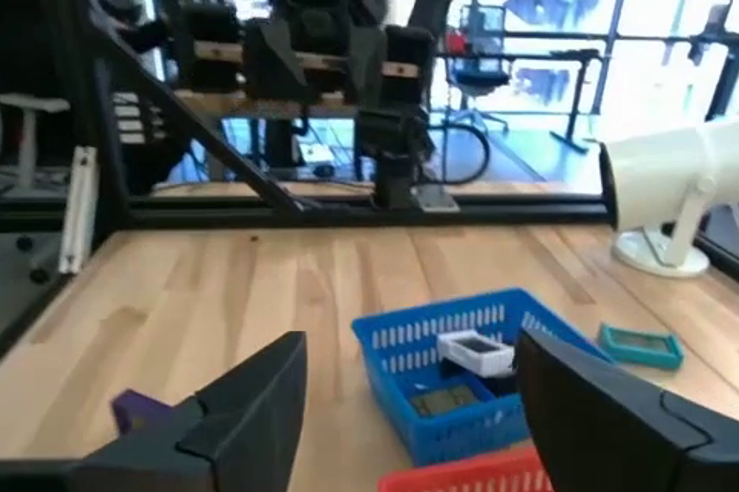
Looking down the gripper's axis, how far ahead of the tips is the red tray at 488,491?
Approximately 10.7 centimetres.

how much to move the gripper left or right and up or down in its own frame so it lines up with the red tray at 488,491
Right: 4.7 centimetres / down: 14.0 centimetres.

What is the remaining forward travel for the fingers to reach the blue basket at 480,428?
Approximately 15.6 centimetres.

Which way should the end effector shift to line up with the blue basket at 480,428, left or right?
Right.

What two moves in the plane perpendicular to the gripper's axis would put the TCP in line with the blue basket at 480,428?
Right: 5.2 centimetres / down: 13.7 centimetres.

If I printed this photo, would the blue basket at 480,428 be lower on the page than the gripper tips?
Yes.

